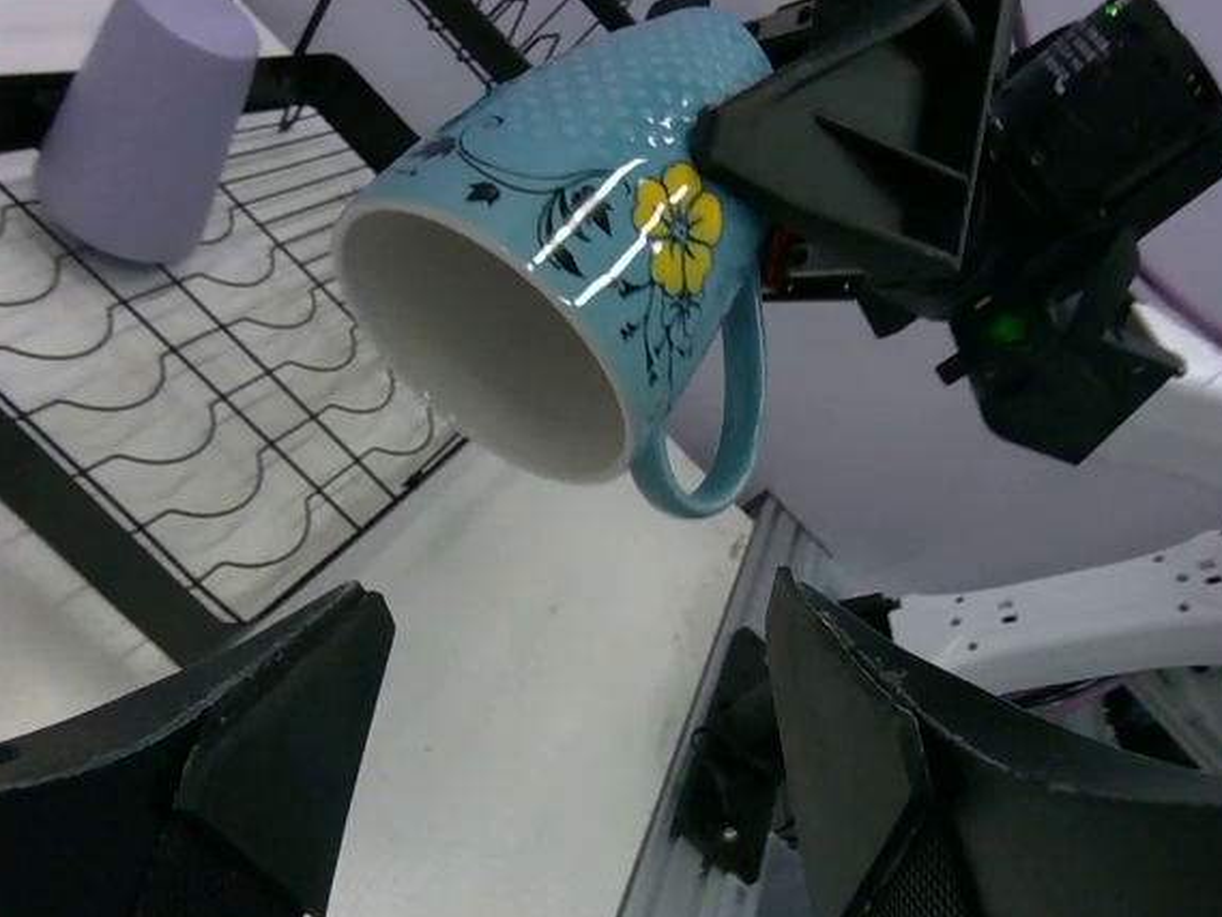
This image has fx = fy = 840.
Q: Width of the mug at (544,267) please. No need to be exact.
A: 94mm
